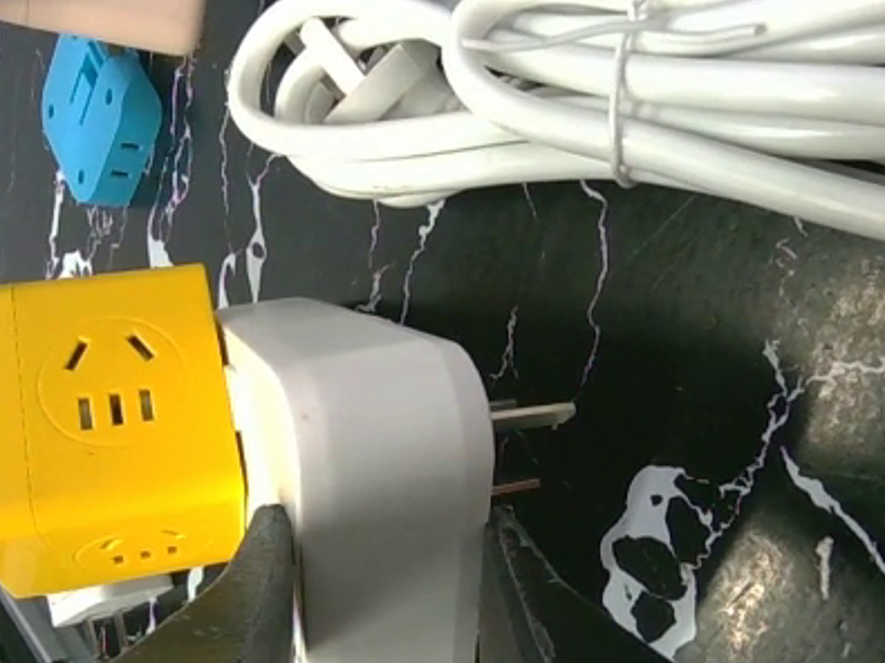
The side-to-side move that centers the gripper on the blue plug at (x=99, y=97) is 109 millimeters left.
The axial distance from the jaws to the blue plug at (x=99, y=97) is 210 millimeters.
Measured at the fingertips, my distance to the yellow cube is 68 millimeters.
